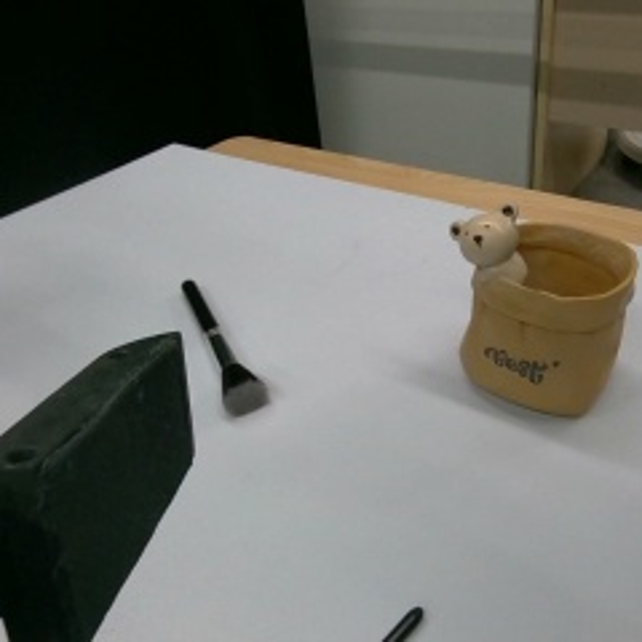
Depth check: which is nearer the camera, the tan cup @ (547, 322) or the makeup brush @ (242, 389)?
tan cup
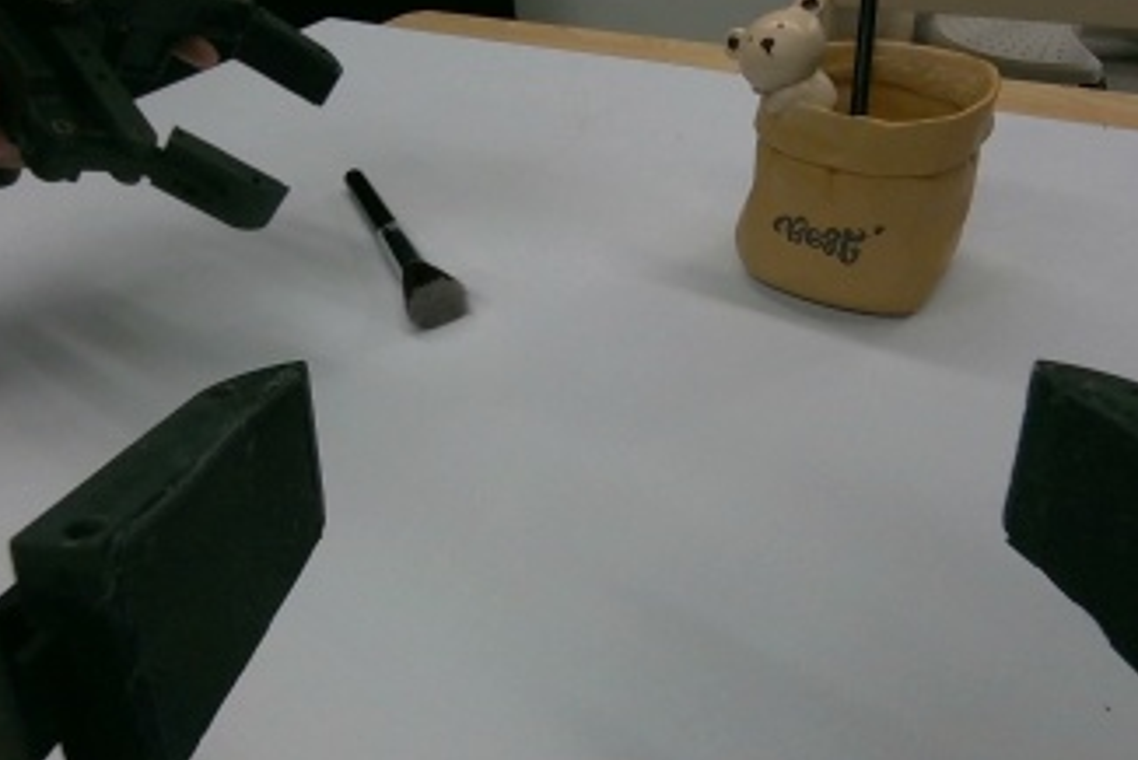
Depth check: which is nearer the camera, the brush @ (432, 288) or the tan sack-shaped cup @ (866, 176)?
tan sack-shaped cup
